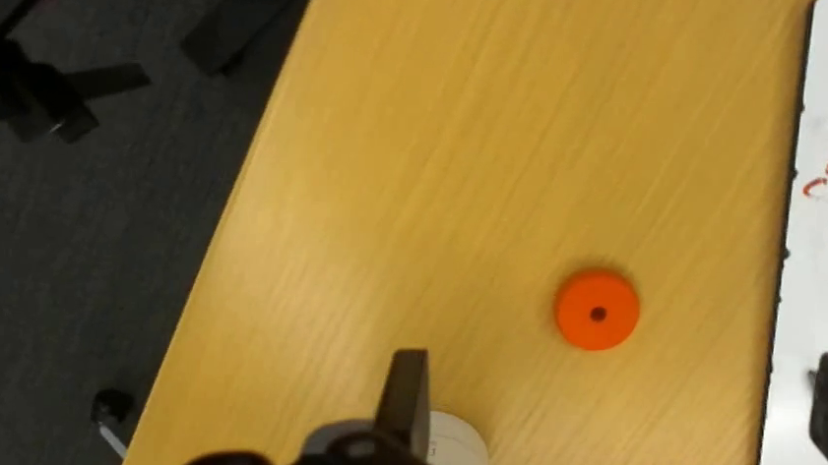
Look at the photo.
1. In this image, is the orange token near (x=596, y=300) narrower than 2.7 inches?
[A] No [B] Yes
[B]
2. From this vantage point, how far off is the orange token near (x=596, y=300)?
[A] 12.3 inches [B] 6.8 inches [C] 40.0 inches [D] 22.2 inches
[A]
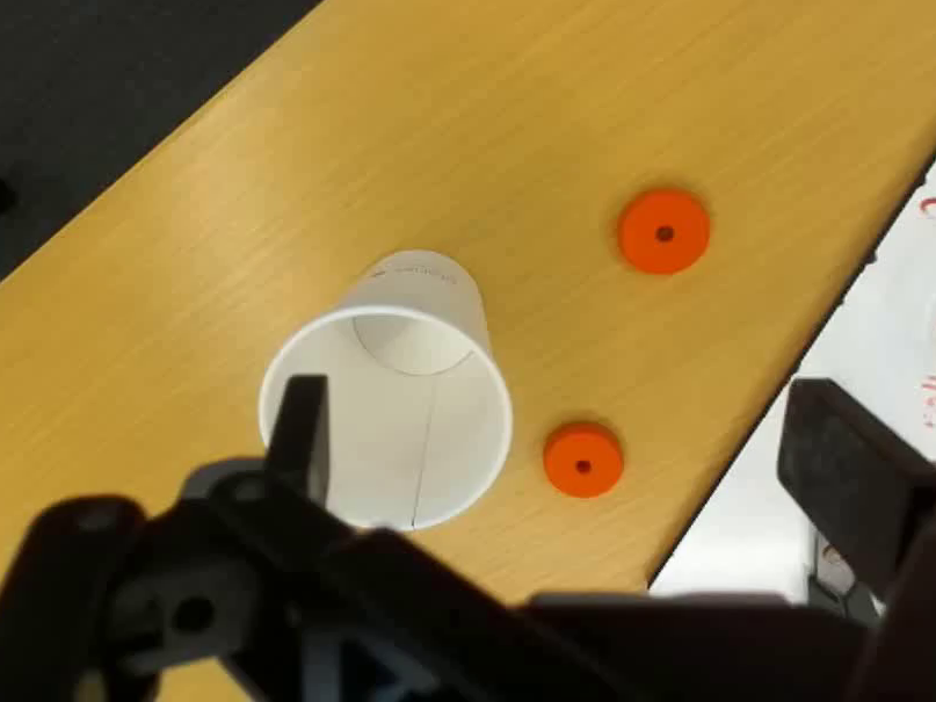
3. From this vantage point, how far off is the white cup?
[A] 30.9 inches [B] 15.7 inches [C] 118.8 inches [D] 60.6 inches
[B]
